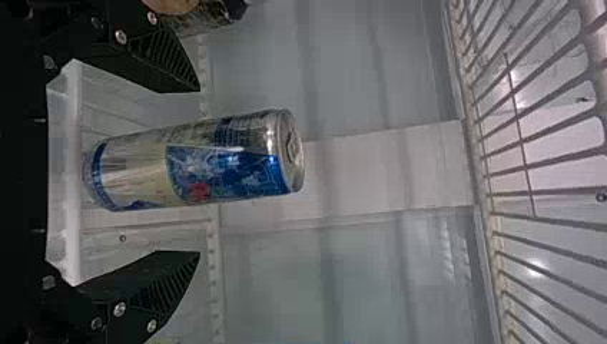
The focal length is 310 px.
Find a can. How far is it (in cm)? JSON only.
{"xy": [226, 159], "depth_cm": 17.2}
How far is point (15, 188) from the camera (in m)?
0.079
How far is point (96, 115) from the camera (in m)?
0.214
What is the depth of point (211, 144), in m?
0.175
